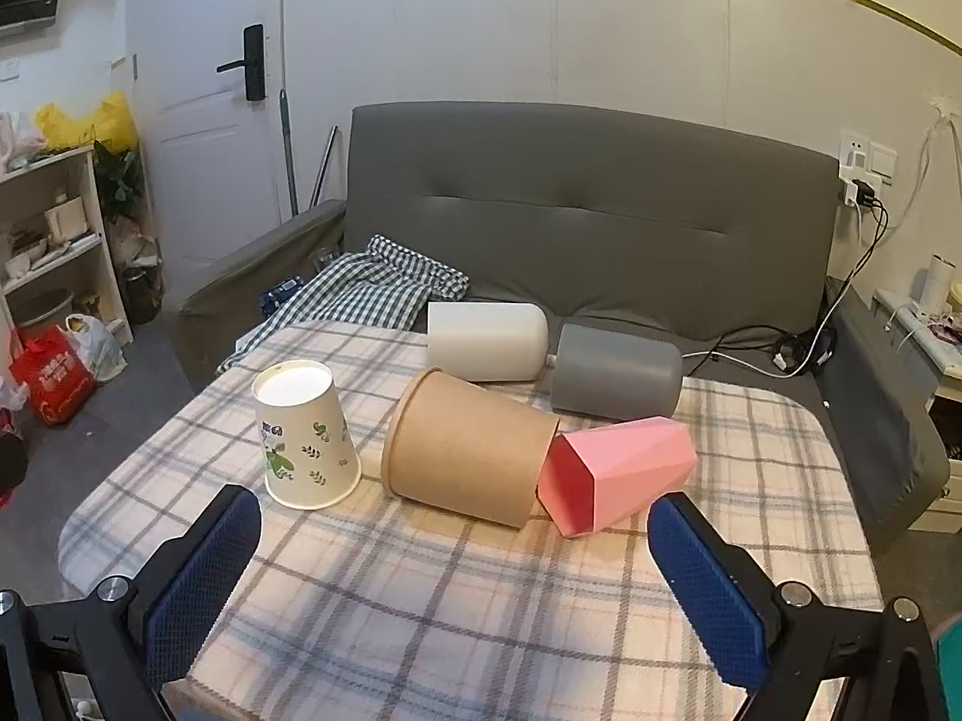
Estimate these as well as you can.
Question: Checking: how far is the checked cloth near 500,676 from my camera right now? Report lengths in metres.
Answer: It's roughly 0.196m from the lens.

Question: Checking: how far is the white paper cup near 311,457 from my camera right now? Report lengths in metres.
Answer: It's roughly 0.279m from the lens.

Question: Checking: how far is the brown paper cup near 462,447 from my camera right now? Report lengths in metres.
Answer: It's roughly 0.254m from the lens.

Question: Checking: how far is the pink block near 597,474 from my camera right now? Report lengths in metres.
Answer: It's roughly 0.243m from the lens.

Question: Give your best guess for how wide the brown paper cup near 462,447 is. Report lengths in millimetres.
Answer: Around 87mm across.

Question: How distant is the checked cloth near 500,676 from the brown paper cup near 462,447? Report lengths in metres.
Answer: Just about 0.128m.

